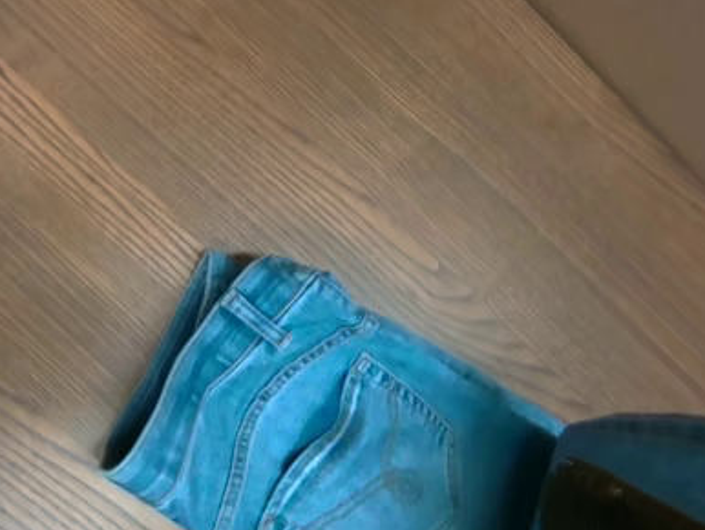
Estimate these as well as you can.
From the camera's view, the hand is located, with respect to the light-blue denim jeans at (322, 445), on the left.
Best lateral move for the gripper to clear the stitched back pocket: left.
